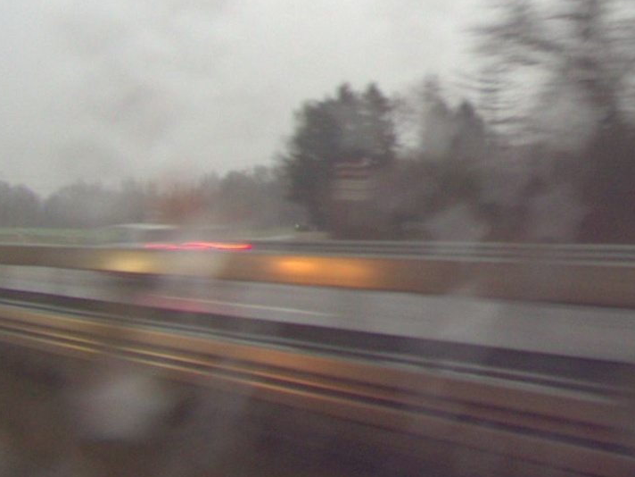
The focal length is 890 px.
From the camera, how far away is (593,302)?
356cm

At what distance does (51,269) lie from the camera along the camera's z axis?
7919 millimetres

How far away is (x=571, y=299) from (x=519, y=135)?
126ft

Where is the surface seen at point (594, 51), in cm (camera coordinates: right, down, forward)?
(1304, -862, 4025)

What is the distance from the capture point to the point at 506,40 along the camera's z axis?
1558 inches

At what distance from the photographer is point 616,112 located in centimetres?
4051

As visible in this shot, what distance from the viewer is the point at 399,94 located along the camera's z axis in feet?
93.1

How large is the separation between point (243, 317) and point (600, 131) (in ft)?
85.8

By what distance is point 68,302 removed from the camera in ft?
30.1

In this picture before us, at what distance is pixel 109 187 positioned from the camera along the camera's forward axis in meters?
61.1

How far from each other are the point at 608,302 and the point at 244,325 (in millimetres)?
17069

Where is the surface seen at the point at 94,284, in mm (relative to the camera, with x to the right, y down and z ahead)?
(-1755, 359, 7930)

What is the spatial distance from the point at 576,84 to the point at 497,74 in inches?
661

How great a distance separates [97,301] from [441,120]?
66.1m

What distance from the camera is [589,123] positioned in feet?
135

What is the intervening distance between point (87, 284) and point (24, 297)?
6.70 feet

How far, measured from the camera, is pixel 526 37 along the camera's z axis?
3877 cm

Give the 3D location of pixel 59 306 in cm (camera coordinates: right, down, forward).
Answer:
(-235, 61, 917)
